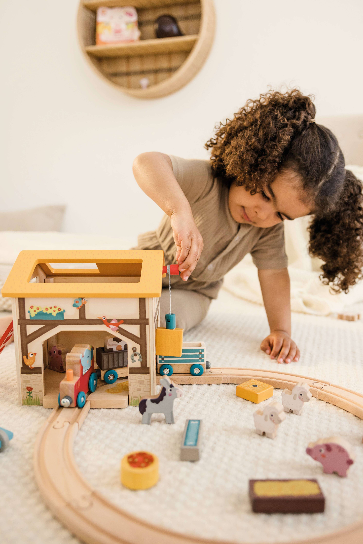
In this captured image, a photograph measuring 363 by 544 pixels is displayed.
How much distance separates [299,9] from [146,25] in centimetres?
63

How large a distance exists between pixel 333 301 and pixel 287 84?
924 millimetres

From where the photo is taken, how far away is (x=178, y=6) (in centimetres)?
163

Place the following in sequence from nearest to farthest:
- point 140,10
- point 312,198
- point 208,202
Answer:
point 312,198, point 208,202, point 140,10

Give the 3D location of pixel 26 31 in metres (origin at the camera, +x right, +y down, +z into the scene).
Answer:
(-0.74, -1.14, 1.87)

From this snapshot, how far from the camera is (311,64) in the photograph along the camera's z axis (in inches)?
62.2

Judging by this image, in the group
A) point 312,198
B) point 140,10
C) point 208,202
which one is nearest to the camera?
point 312,198

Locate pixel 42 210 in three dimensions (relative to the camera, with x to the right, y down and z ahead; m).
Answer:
(-0.66, -0.29, 1.85)

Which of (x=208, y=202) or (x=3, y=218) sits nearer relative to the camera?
(x=208, y=202)

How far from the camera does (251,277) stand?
1.45 m

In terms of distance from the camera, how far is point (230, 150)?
91 centimetres

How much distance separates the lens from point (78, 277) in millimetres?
765

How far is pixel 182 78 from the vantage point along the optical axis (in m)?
1.68

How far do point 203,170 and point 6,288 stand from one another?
0.57 meters

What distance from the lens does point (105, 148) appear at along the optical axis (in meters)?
1.87

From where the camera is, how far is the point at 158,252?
647 mm

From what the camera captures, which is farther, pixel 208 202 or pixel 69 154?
pixel 69 154

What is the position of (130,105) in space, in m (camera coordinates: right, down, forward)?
(-0.24, -0.77, 1.82)

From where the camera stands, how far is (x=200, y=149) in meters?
1.78

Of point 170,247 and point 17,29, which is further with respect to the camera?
point 17,29

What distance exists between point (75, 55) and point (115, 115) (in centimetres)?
33

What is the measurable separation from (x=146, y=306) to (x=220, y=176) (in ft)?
1.77

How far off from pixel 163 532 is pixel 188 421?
184 millimetres
